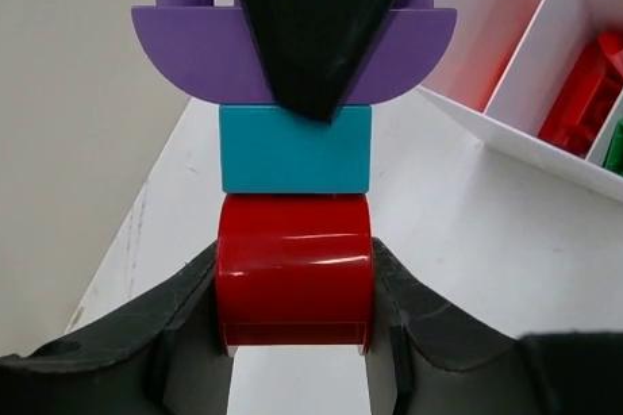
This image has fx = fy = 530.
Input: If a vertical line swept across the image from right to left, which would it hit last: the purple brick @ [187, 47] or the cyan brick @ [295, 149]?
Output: the purple brick
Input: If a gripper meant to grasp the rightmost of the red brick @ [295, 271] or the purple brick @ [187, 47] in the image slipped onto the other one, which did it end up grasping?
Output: the purple brick
